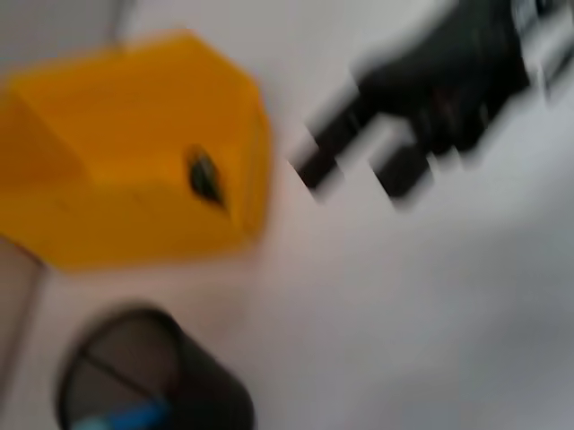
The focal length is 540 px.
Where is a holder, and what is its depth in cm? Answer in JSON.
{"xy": [153, 377], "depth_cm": 37.1}
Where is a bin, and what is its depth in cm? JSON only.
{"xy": [117, 188], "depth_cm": 36.2}
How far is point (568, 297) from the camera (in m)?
0.35
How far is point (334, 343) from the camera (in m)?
0.39
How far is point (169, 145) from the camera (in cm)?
51.8
